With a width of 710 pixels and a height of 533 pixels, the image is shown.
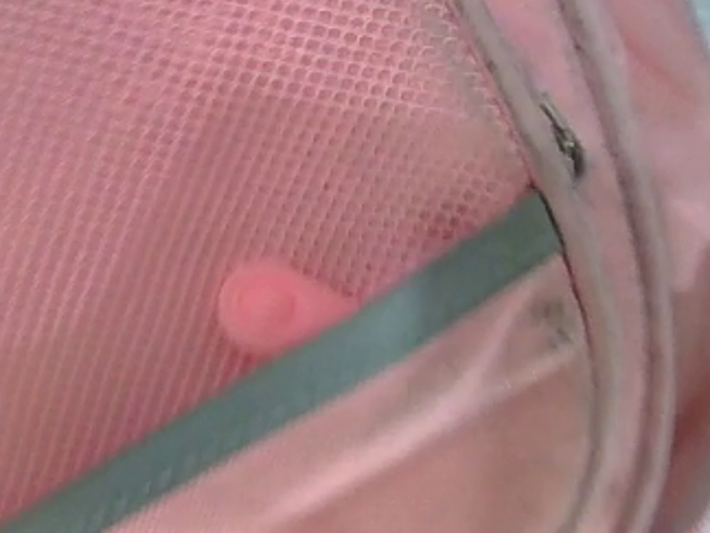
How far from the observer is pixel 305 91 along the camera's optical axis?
0.423ft

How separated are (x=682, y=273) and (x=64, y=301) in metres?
0.119

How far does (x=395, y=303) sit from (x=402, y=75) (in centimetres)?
3.4

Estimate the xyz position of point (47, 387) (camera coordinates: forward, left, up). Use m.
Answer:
(0.123, 0.046, -0.018)

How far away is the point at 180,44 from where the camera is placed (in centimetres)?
12.5

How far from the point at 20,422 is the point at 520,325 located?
0.076 m

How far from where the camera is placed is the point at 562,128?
0.464ft

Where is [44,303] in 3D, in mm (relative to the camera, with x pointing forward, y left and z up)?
(122, 45, -5)

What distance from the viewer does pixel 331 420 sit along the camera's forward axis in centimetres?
12.3

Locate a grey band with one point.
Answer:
[242,422]

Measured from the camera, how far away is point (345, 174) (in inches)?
5.12

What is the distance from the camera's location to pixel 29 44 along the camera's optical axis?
0.396 feet

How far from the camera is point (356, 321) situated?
0.123 metres

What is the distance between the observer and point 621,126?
154 millimetres

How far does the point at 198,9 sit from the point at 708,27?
18.6 centimetres
